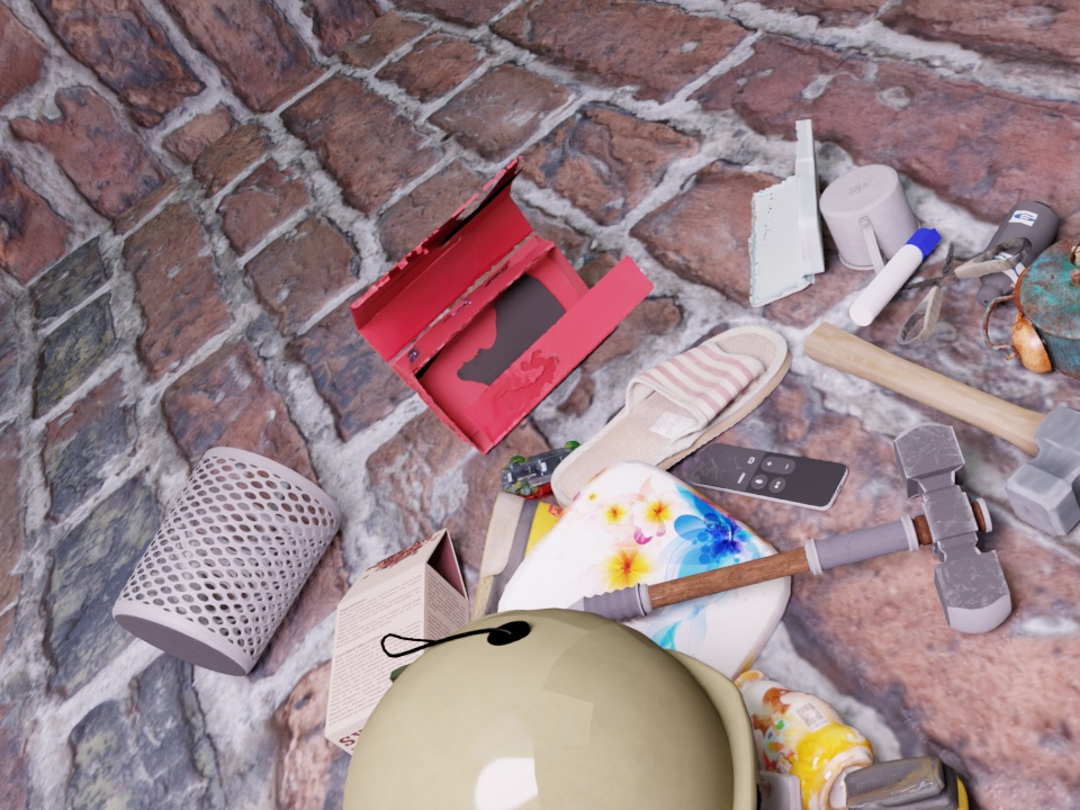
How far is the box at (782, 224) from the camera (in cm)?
107.9
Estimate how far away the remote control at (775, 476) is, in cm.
88.7
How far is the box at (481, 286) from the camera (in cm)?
100.9
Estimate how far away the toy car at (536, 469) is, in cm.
100.0
